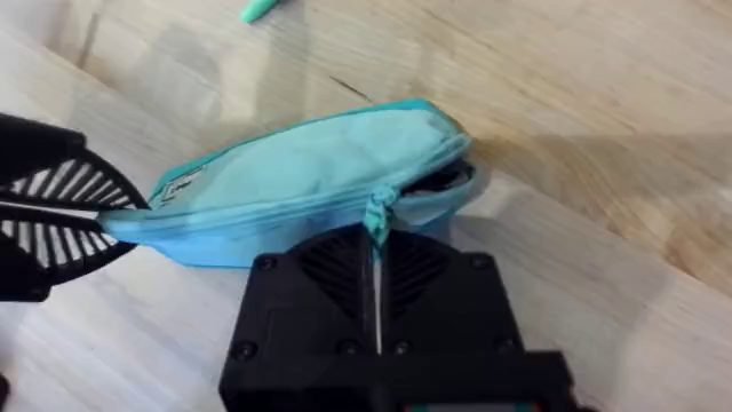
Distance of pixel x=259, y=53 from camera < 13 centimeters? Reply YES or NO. NO
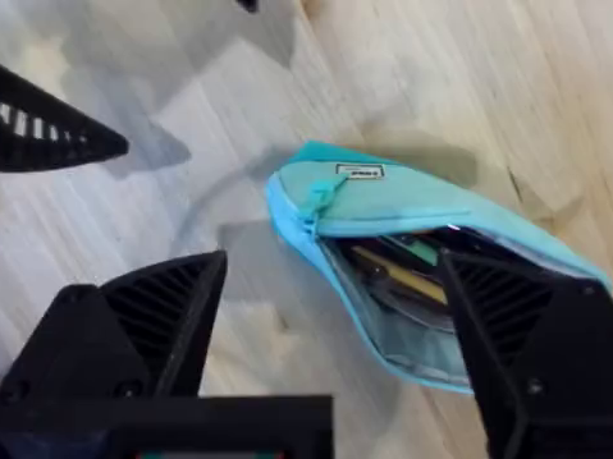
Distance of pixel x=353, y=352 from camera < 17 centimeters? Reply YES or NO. NO
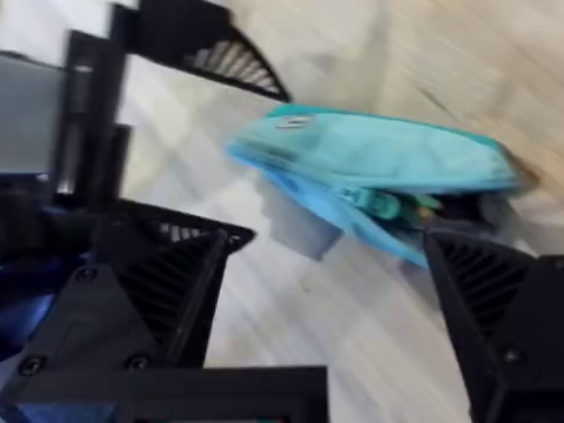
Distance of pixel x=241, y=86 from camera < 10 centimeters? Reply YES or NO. NO
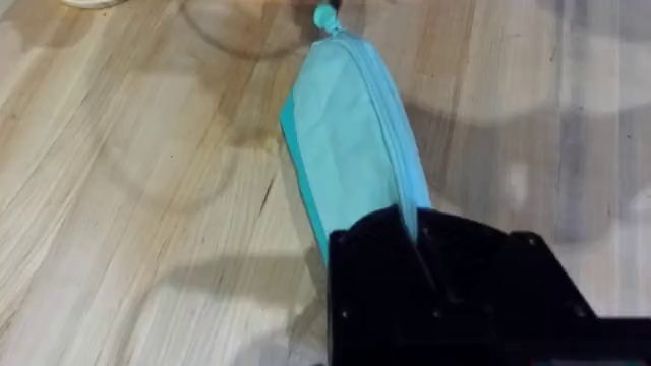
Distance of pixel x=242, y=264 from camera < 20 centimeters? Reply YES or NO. NO
